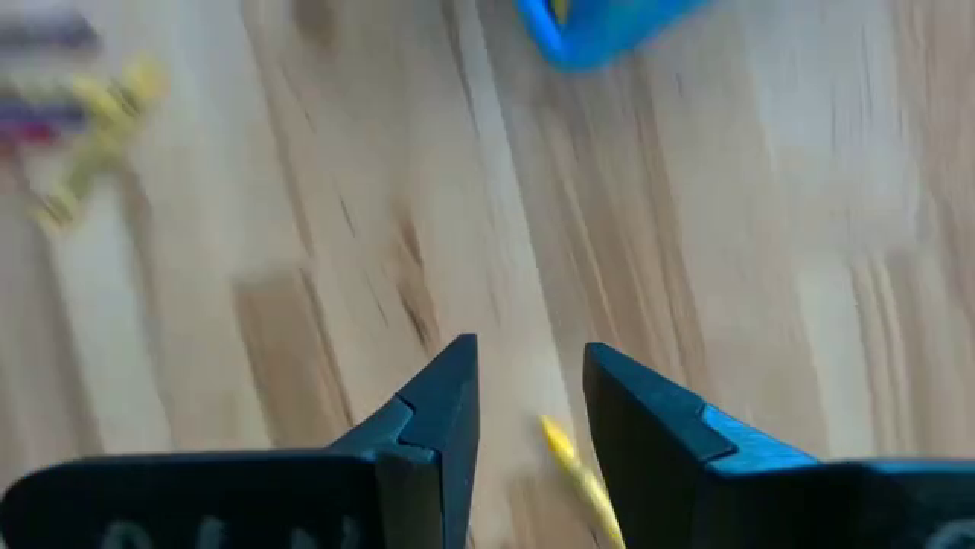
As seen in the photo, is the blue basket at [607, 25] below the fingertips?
No.
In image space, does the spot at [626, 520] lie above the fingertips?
No.
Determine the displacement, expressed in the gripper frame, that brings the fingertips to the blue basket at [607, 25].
Right 0.017 m, up 0.071 m, forward 0.042 m.
